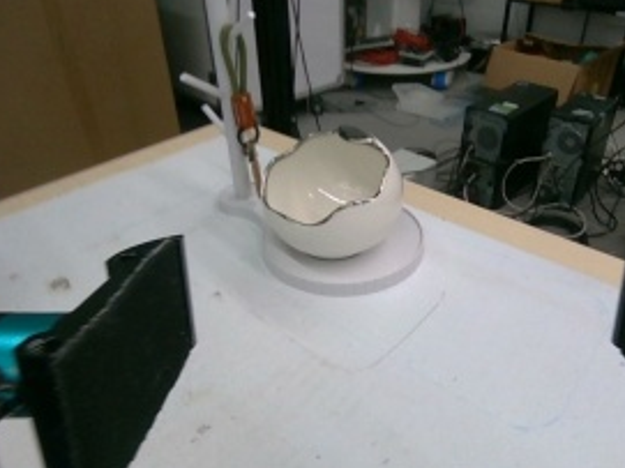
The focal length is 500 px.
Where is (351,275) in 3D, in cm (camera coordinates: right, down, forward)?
(3.7, 3.9, 46.5)

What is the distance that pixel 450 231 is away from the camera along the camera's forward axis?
0.54 metres

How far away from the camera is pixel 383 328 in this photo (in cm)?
42.1

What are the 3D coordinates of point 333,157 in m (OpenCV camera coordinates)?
(0.022, -0.077, 0.513)

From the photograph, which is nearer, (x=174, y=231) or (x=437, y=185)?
(x=174, y=231)

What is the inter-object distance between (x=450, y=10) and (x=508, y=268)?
3346mm

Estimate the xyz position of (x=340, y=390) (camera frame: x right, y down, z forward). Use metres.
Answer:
(0.021, 0.117, 0.371)

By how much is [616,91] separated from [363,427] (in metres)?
2.92

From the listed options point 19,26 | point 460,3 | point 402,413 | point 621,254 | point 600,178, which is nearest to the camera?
point 402,413

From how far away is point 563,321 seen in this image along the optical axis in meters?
0.41

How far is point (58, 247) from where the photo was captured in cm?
55.1

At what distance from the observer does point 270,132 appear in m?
0.84

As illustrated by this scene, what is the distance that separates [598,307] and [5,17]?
1902mm

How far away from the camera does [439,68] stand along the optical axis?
2.93 meters

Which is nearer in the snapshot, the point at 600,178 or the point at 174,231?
the point at 174,231

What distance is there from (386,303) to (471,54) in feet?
10.39

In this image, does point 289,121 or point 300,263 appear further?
point 289,121

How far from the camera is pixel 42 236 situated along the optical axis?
57.3cm

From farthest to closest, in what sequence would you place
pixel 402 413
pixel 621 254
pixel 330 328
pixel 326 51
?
1. pixel 326 51
2. pixel 621 254
3. pixel 330 328
4. pixel 402 413

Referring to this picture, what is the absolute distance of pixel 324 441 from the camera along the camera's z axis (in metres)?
0.34

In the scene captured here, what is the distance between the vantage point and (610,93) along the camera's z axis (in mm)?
2603

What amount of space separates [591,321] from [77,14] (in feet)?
6.24

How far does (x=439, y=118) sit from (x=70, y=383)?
106.25 inches
